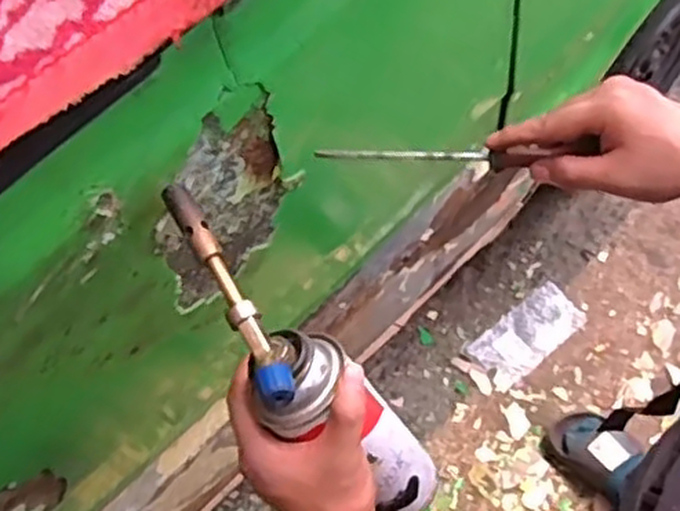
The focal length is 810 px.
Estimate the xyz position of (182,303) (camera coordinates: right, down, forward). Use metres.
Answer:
(-0.118, 0.036, 0.621)

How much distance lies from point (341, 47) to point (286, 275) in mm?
408

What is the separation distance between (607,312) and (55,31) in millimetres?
1207

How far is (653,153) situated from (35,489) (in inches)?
20.74

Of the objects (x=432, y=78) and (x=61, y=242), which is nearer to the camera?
(x=61, y=242)

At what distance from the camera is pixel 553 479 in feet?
4.317

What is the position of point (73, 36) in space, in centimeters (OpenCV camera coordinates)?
(-12.6, -10.4, 39.8)

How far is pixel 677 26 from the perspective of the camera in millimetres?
1256

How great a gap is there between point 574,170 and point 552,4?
4.671 ft

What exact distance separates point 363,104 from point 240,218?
918mm

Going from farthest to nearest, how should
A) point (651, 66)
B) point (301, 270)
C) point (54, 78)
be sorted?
point (301, 270) > point (651, 66) > point (54, 78)

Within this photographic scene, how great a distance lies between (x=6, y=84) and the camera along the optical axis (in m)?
0.389

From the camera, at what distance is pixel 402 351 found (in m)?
1.417

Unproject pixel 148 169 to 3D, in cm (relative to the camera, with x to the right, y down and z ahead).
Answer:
(-11.5, -5.2, 49.7)

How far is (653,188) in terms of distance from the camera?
488 mm

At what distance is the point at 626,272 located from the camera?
1434 mm

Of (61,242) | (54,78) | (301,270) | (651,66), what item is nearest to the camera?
(54,78)

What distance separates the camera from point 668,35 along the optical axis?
1.264 m

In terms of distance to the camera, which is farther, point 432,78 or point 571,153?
point 432,78

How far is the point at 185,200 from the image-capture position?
1.597ft

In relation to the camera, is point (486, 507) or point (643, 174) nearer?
point (643, 174)

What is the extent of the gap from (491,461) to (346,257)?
43.8 centimetres

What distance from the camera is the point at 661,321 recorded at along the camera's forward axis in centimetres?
139.7
